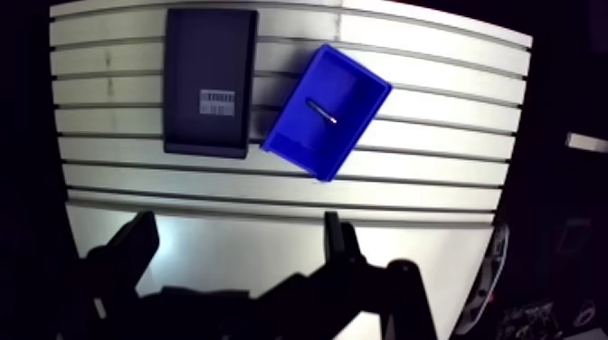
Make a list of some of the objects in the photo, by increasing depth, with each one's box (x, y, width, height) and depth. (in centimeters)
- black plastic tray: [163, 9, 95, 149], 45.2 cm
- blue plastic bin: [261, 44, 131, 138], 48.8 cm

